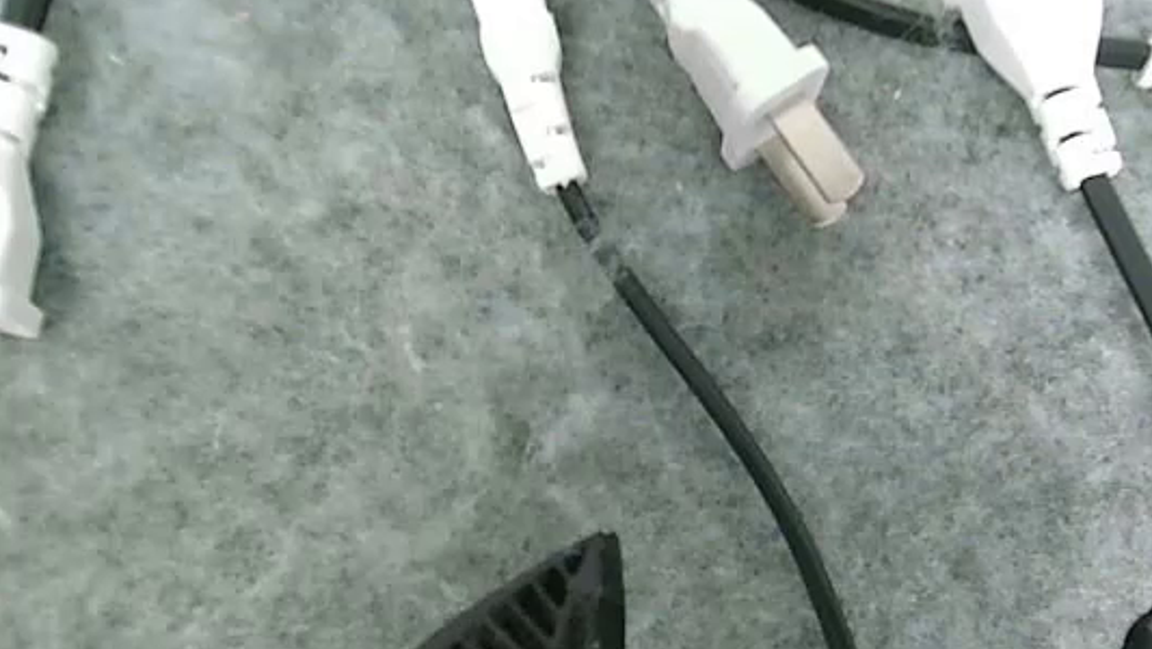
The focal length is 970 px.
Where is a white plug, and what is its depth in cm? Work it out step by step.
Position in the image: (24, 55)
Endpoints: (24, 31), (24, 336)
Apparent size = 336 - 31 = 305 px
True size ≈ 4.0 cm
Distance from the camera = focal length * true size / apparent size = 970 * 4.0 / 305 = 12.7 cm
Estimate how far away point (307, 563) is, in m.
0.125
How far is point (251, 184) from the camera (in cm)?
13.1
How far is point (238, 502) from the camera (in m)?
0.125
